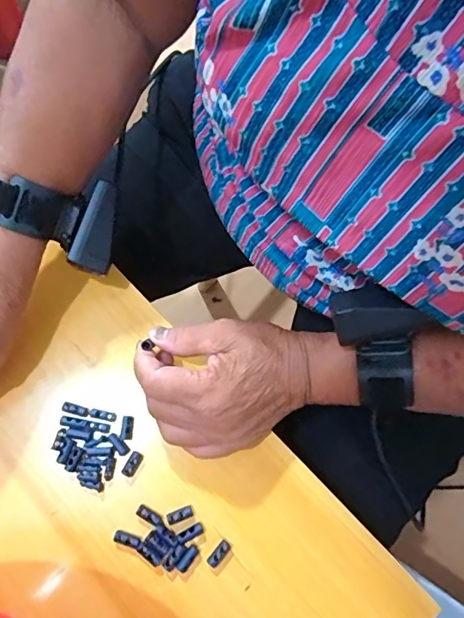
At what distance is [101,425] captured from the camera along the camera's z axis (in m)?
0.35

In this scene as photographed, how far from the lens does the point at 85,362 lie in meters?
0.37

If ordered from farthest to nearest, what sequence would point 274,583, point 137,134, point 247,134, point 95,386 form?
1. point 137,134
2. point 95,386
3. point 274,583
4. point 247,134

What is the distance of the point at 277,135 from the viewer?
25.2 cm

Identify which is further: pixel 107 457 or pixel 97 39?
pixel 107 457

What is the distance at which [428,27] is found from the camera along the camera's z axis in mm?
179

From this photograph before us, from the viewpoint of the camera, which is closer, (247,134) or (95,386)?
(247,134)

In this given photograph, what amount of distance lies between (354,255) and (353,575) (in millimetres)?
229

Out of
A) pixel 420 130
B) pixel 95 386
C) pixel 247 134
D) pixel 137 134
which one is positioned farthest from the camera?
pixel 137 134

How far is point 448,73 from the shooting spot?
185 millimetres

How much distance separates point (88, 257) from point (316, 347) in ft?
0.60

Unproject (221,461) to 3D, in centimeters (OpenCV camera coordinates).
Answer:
(-0.8, 11.5, 34.8)

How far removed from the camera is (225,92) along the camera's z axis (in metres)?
0.26

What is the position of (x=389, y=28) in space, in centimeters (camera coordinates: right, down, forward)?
(6.3, -11.3, 18.6)

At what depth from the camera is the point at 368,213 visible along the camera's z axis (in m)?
0.25

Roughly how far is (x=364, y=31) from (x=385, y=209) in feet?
0.28

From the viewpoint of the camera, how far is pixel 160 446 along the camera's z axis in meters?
0.35

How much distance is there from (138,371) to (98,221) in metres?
0.12

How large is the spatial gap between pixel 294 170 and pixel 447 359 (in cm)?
15.8

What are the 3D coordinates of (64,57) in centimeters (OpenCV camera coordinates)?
(-10.5, -15.8, 29.1)

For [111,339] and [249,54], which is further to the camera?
[111,339]

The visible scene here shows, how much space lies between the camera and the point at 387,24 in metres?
0.18

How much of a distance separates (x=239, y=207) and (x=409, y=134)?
0.529 feet
